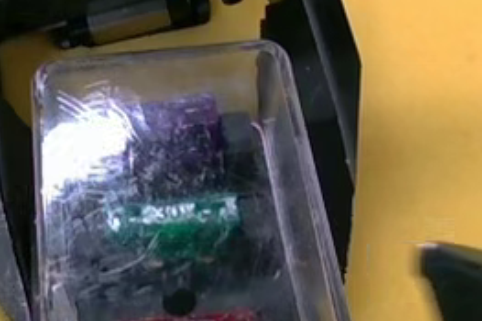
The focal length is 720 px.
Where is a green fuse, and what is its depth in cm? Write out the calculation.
Location: (187, 228)
Opposite edges: (108, 236), (241, 223)
Span in the image = √((241 - 108)² + (236 - 223)²) = 134 px
Actual span ≈ 2.2 cm
Depth = focal length · actual span / span in the image = 720 · 2.2 / 134 = 11.8 cm
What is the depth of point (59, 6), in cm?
15.7
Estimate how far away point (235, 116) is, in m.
0.134
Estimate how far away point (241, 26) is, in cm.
17.2
